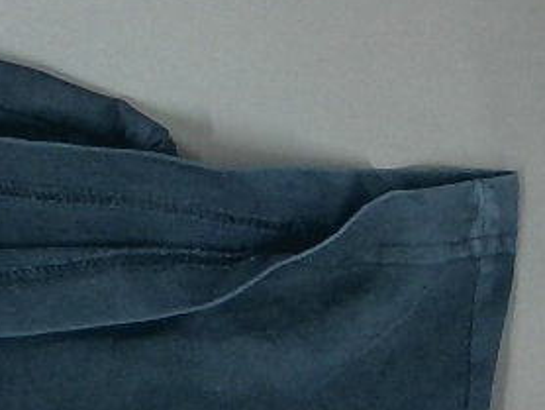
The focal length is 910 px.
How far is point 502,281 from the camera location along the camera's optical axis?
0.299 meters

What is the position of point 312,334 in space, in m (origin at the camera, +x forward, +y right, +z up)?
(0.302, 0.013, -0.043)

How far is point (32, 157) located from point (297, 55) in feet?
0.309

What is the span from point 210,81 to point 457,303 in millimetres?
110

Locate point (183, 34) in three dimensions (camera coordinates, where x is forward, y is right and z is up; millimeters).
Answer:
(300, -30, 57)

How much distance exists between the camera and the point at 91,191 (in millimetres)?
301

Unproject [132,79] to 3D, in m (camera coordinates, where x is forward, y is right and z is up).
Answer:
(0.304, -0.047, 0.042)

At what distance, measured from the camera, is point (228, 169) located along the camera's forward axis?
0.296 metres

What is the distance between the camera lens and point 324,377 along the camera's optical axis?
0.305m

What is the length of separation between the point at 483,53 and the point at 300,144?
2.54 inches

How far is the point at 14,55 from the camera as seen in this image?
311 mm

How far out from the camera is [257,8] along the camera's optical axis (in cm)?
29.5

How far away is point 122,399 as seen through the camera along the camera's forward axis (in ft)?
1.031

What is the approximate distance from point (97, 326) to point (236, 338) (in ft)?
0.156

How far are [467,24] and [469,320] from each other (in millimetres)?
97

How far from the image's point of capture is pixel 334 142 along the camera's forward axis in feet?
0.967

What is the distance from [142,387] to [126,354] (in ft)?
0.042

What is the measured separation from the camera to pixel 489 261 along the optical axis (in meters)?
0.298
